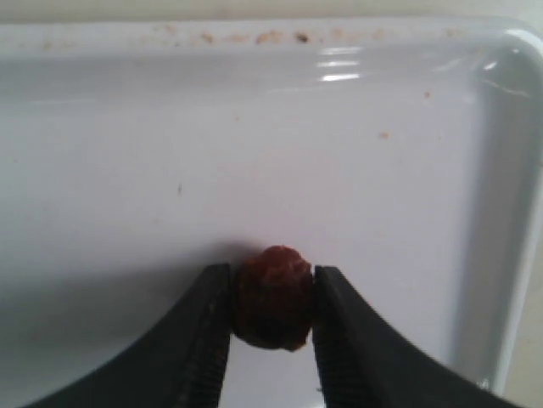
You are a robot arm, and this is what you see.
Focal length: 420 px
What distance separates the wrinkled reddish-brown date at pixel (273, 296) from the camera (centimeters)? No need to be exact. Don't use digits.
Eleven centimetres
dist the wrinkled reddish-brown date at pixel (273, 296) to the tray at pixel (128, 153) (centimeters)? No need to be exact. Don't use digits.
Five centimetres
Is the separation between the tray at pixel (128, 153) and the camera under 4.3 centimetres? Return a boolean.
False
